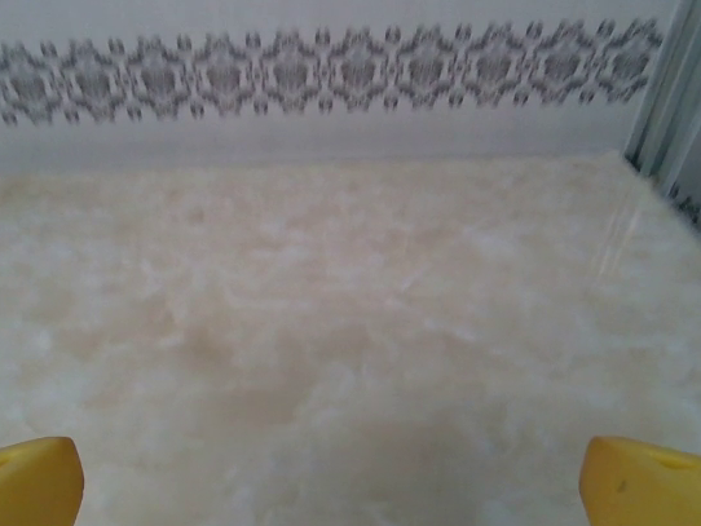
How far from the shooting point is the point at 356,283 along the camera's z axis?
0.342 m

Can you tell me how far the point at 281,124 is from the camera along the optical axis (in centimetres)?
48.0

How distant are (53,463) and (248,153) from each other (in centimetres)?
43.8

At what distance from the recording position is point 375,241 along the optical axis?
1.240 ft

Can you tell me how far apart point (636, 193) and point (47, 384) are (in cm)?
45.0

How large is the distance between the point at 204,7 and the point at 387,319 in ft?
0.986

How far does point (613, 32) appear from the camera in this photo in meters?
0.443

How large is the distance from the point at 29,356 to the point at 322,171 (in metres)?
0.273

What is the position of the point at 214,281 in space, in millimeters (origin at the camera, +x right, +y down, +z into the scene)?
(-93, 12, 345)

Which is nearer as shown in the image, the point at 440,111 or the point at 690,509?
the point at 690,509

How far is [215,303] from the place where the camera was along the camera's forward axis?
32.9 cm

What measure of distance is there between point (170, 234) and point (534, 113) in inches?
13.67

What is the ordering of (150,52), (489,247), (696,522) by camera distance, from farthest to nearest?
1. (150,52)
2. (489,247)
3. (696,522)

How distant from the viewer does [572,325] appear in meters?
0.311

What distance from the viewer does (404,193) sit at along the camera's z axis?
0.428 m

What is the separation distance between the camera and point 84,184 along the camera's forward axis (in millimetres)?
449

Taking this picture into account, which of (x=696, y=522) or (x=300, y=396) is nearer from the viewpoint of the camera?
(x=696, y=522)

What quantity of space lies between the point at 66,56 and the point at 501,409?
44.7 cm

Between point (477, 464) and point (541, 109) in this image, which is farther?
point (541, 109)

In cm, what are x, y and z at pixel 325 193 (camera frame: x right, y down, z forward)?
(-2.2, -5.9, 43.0)

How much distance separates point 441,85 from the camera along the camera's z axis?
1.525 ft

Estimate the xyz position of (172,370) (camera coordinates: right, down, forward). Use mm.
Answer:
(-102, 61, 285)

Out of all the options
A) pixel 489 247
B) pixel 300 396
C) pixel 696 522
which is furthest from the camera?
pixel 489 247
